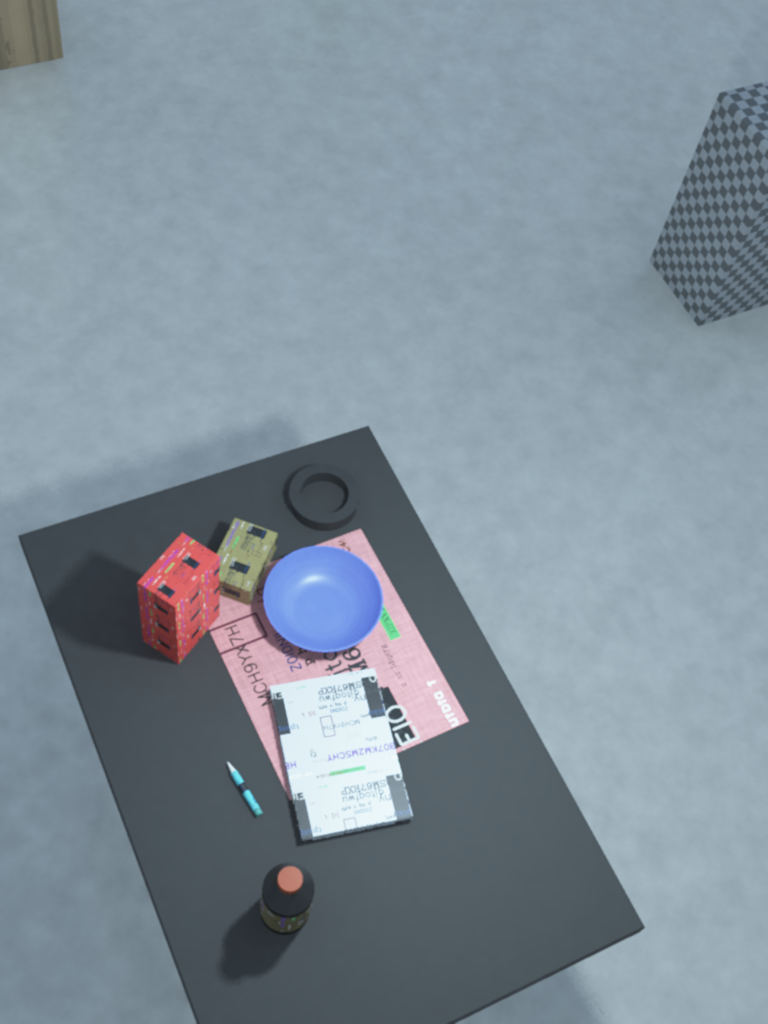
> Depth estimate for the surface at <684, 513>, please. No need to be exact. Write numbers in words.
two hundred eighty centimetres
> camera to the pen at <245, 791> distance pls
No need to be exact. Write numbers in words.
one hundred sixty-eight centimetres
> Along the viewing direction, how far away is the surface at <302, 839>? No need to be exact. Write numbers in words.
one hundred sixty-six centimetres
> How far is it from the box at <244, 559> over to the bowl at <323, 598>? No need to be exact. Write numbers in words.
thirteen centimetres
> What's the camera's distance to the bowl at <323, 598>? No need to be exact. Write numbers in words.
one hundred eighty-six centimetres
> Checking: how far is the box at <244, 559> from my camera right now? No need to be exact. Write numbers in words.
one hundred eighty-three centimetres
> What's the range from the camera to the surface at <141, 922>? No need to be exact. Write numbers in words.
two hundred twenty centimetres
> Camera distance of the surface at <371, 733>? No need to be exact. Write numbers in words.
one hundred seventy-four centimetres
